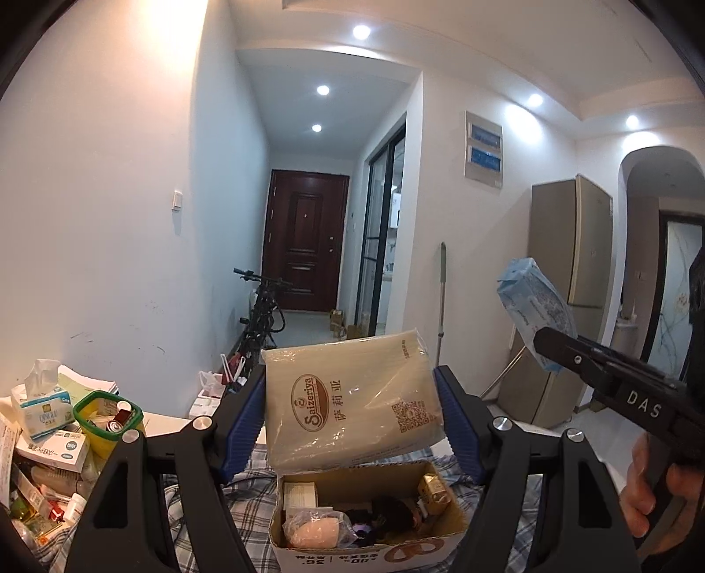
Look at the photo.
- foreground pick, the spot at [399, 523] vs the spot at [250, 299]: The spot at [399, 523]
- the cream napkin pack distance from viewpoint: 10.1 cm
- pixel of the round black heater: Not in this picture
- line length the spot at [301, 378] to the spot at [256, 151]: 308.6 cm
